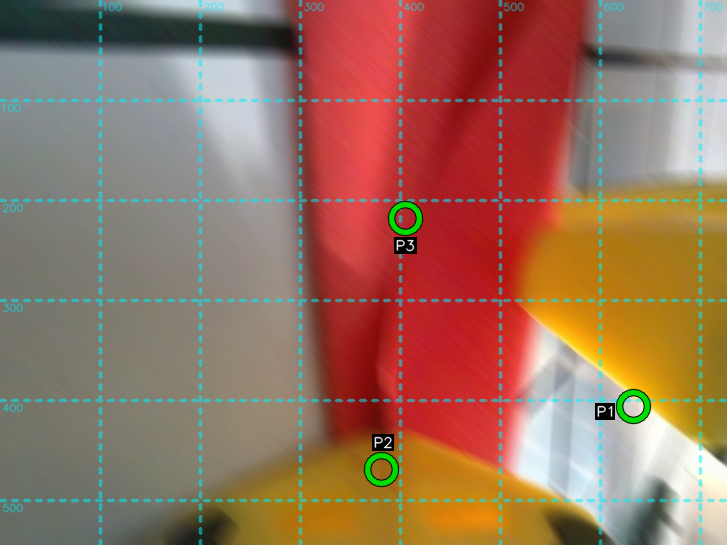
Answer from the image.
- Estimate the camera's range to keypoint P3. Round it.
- 3 inches
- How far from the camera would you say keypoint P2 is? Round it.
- 3 inches
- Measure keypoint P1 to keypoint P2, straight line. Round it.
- 10 inches
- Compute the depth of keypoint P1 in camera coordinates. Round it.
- 11 inches
